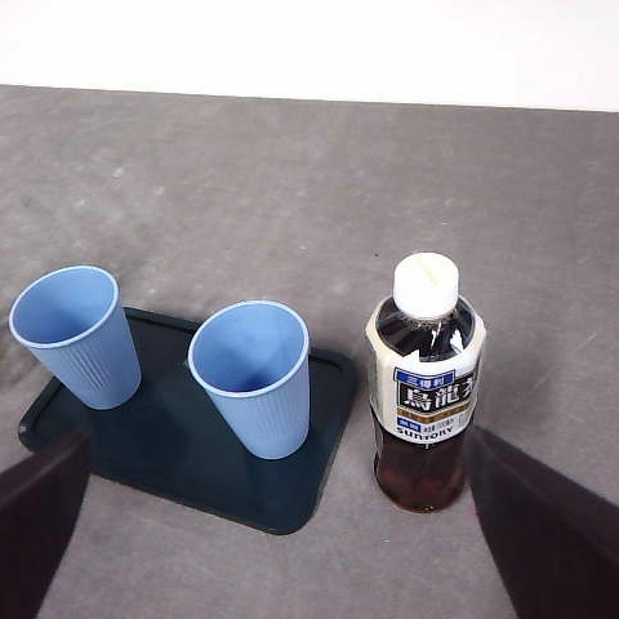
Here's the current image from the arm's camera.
After mirroring the image top-to-bottom, on which side of the gripper, left or right, would the bottle at x=426, y=332 sit? right
Judged from the camera's view, is the sentence 'the bottle at x=426, y=332 is not on the gripper's right' true or false? false
If the robot was trying to centre the white cap at x=426, y=280, did its aim overshoot to the right? no
